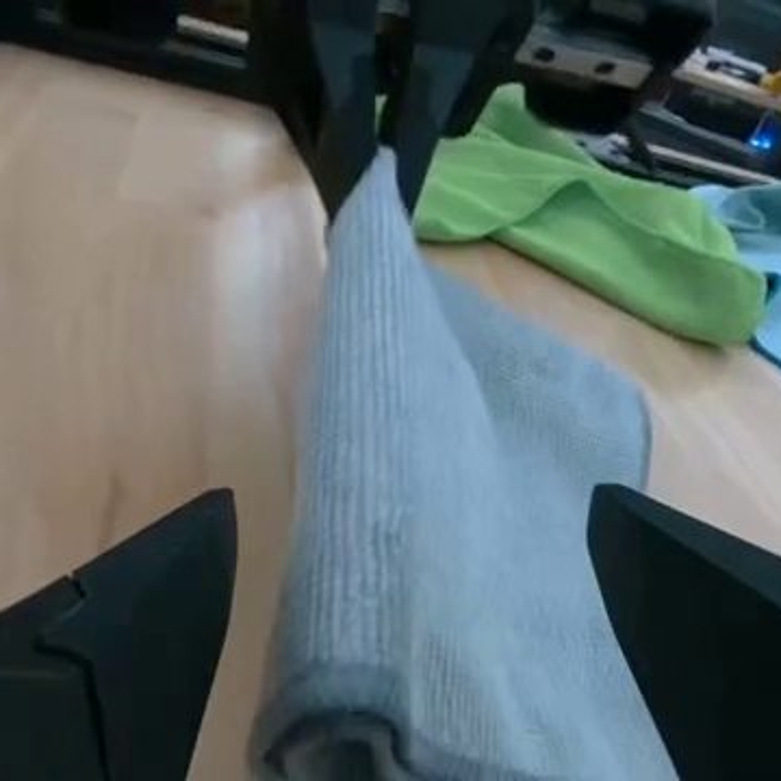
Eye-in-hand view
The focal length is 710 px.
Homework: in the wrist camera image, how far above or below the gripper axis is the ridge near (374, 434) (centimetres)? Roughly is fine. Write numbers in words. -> up: one centimetre
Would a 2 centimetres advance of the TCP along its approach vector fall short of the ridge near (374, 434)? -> no
